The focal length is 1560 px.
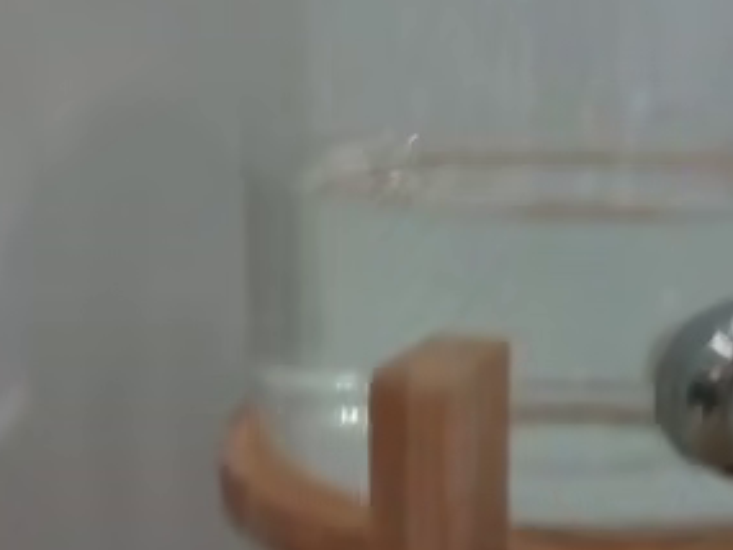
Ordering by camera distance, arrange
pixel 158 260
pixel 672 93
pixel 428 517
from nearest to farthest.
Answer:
pixel 428 517, pixel 672 93, pixel 158 260

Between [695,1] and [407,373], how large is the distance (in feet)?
0.302

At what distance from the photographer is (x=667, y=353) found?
0.936 ft

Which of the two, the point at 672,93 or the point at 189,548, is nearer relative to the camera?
the point at 672,93

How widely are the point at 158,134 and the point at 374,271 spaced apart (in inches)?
6.01

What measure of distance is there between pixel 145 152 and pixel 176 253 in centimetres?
3.2

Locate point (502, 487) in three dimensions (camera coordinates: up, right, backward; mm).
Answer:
(-38, 25, -282)

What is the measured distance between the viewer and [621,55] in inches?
11.64

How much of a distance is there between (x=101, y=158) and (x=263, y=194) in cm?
11.2

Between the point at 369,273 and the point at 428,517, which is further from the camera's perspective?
the point at 369,273

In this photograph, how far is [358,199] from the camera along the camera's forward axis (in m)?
0.304

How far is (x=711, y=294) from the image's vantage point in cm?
28.5

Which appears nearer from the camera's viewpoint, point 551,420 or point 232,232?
point 551,420

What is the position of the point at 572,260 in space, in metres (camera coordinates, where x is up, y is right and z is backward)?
(0.003, 0.038, -0.289)

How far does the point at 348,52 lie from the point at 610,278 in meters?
0.075

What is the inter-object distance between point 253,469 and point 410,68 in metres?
0.090

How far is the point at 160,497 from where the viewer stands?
18.18 inches

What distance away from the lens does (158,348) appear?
0.451m

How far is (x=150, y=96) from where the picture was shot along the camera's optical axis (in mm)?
433

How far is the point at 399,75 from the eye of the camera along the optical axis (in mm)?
315

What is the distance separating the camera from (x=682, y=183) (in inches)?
11.51

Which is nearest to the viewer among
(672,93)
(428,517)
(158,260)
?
(428,517)

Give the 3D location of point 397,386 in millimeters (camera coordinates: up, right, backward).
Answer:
(-18, 5, -256)
